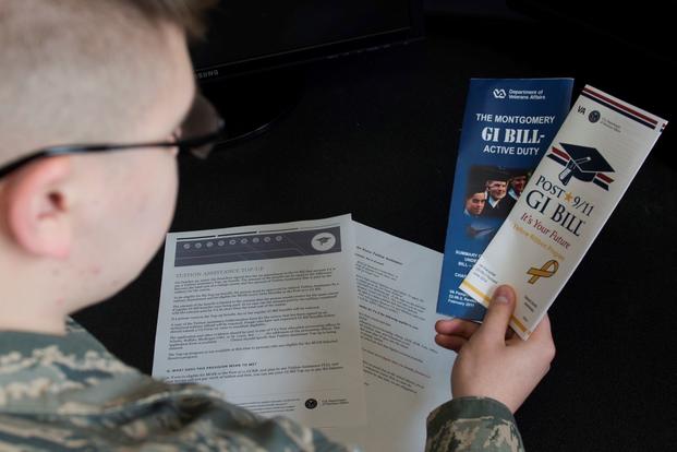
point-to-point distance the post-9/11 gi bill brochure at column 564, row 204–the white paper document at column 266, row 318: 30cm
depth at the post-9/11 gi bill brochure at column 564, row 204: 94cm
Distance (pixel column 120, row 257, the montgomery gi bill brochure at column 494, row 170): 37cm
camera-to-white paper document at column 266, row 318 distance: 103cm
straight-line distance pixel column 515, row 150 to pixel column 616, row 263: 16cm
